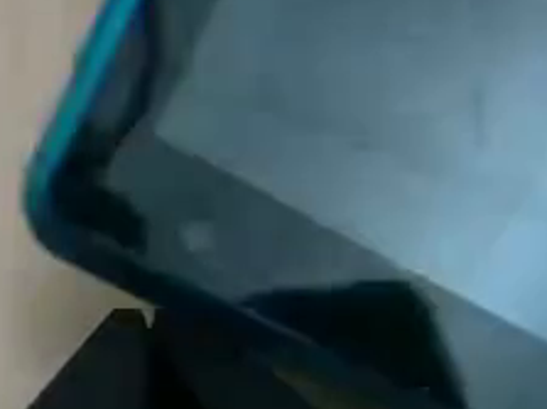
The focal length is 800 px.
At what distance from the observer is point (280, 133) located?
10.1 centimetres

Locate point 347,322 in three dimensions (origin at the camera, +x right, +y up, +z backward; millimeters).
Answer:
(8, -15, -103)

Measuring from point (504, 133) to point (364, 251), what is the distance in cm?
2.5

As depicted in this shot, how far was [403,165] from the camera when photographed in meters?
0.107

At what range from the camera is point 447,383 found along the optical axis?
10.8 centimetres

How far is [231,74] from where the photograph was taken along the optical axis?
10.0cm

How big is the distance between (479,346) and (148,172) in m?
0.048

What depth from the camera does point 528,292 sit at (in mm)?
113

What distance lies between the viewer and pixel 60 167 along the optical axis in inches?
3.62

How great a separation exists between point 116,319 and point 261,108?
0.032 meters

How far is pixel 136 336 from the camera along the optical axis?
9.3 centimetres

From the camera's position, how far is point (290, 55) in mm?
102

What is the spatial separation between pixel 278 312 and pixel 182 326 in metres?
0.012

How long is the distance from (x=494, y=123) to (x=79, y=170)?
5.4 cm

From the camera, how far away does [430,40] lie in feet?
0.359

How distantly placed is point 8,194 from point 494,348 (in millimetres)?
72

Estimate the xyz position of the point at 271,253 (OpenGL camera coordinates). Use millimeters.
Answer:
(-1, -6, -100)

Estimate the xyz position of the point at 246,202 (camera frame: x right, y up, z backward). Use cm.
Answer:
(-0.4, 0.0, -9.9)
